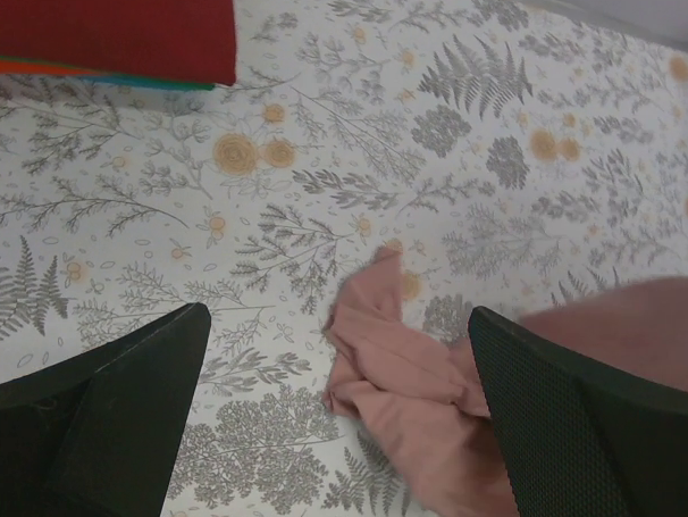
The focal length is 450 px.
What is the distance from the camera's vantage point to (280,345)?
0.393 meters

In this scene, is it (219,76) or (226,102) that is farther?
(226,102)

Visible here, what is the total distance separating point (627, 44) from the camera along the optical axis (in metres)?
0.597

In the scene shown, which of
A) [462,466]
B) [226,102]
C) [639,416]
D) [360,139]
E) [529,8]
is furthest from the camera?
[529,8]

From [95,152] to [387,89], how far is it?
28.4cm

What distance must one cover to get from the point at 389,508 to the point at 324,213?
281 mm

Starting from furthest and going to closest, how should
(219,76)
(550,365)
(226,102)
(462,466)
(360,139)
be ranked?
(360,139) > (226,102) > (462,466) > (219,76) > (550,365)

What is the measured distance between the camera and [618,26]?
0.597 meters

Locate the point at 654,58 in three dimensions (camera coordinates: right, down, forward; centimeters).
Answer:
(42.9, -27.6, 61.3)

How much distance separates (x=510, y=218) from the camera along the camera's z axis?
49.5 centimetres

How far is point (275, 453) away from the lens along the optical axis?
38.0 centimetres

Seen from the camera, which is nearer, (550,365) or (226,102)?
(550,365)

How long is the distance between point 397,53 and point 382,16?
4.3 cm

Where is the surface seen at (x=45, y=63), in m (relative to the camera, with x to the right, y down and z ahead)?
(-0.212, -0.139, 0.311)

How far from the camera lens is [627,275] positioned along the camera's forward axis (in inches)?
21.48

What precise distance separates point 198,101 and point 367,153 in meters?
0.166

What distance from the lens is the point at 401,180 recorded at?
0.455 m

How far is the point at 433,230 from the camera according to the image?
46.0 centimetres

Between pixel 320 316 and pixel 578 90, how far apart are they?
43.7cm

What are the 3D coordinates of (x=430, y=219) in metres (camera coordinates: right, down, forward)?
(0.090, -0.040, 0.461)

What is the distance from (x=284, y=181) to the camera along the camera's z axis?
413 mm

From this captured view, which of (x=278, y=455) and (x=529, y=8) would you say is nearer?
(x=278, y=455)

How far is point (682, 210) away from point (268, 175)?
1.822 feet
